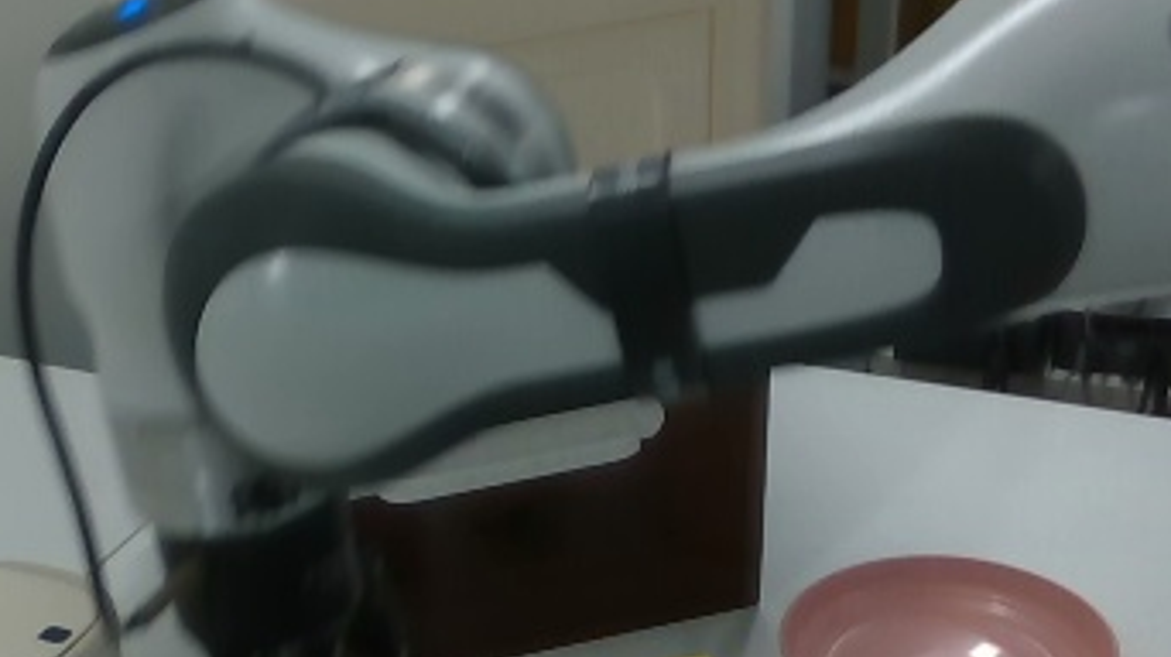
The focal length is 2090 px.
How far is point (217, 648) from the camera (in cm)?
78.3
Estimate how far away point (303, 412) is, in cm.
60.4
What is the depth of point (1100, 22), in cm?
55.6
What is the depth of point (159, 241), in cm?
69.3
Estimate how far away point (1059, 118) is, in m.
0.55
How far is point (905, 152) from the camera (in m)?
0.55
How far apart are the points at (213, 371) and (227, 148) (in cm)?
11.1
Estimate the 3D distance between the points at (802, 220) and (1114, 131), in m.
0.09
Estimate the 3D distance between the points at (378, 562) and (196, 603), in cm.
10.5
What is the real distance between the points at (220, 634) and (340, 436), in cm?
18.6
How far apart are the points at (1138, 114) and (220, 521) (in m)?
0.33
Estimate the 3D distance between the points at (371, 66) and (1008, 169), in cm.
21.7
